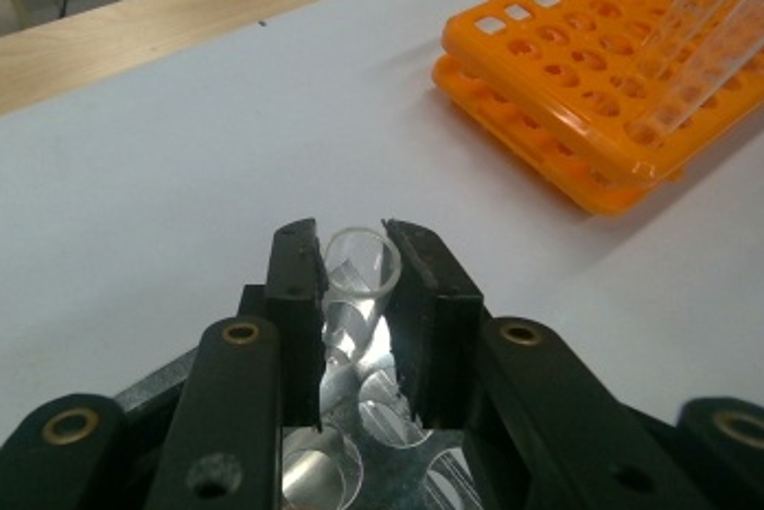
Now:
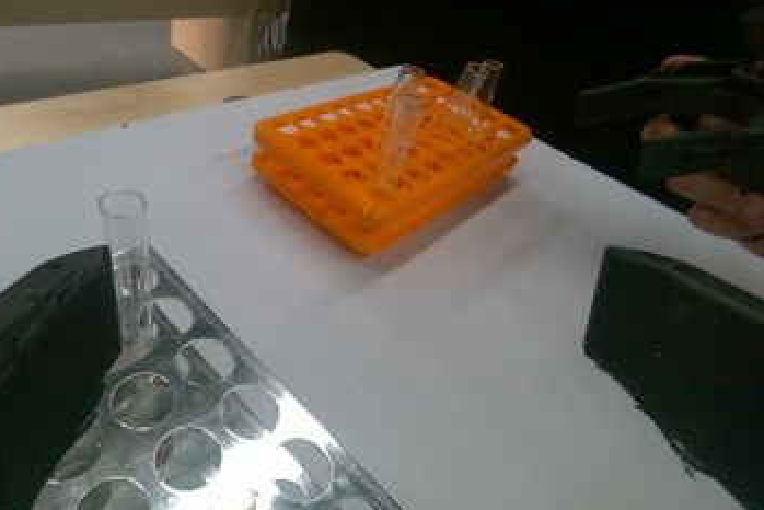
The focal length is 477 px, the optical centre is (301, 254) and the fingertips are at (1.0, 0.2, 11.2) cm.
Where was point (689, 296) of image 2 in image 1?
out of view
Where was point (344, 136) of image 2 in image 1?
[576, 33]
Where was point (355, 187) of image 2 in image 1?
[608, 126]
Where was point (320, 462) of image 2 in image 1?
out of view
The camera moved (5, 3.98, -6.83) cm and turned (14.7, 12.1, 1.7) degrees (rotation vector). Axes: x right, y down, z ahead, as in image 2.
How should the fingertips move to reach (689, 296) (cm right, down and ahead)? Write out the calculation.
Match in image 1: out of view, so can't triangulate
Depth by eye ≈ 7.4 cm
Right of the camera = (x - centre x) · depth / focal length = (689 - 301) · 7.4 / 477 = 6.0 cm
Down from the camera = (y - centre y) · depth / focal length = (296 - 254) · 7.4 / 477 = 0.7 cm
From the fingertips = (right, down, depth) - fingertips = (6.0, 0.7, 7.4) - (1.0, 0.2, 11.2) = (5.0, 0.5, -3.8) cm
Would the fingertips close on that exact spot? no
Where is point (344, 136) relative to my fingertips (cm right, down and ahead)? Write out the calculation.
Match in image 1: (576, 33)
Lens distortion: small
With the camera's turn undone = (576, 33) rotated by (-14.7, -12.1, -1.7) degrees = (436, 176)
Parallax in x = 436 - 344 = 92 px
Pixels from centre = 436 - 301 = 135 px
Depth = (focal length · move right - pixels from centre · move ahead) / parallax = (477 · 5 - 135 · (-6.83)) / 92 = (2385 - (-922.05)) / 92 = 3307.05 / 92 = 35.9 cm
Right of the camera = (x - centre x) · depth / focal length = (344 - 301) · 35.9 / 477 = 3.2 cm
Down from the camera = (y - centre y) · depth / focal length = (136 - 254) · 35.9 / 477 = -8.9 cm
From the fingertips = (right, down, depth) - fingertips = (3.2, -8.9, 35.9) - (1.0, 0.2, 11.2) = (2.2, -9.1, 24.7) cm
Would the fingertips close on that exact spot? no
